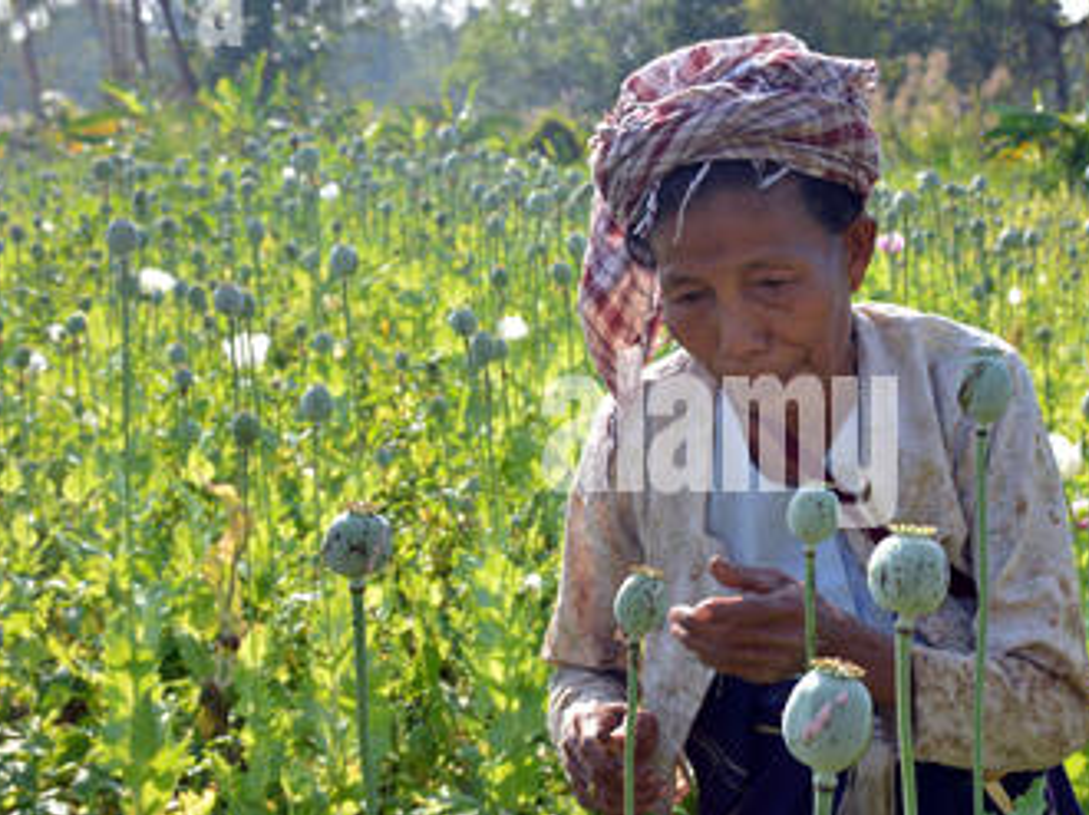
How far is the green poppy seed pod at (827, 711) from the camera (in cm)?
85.6
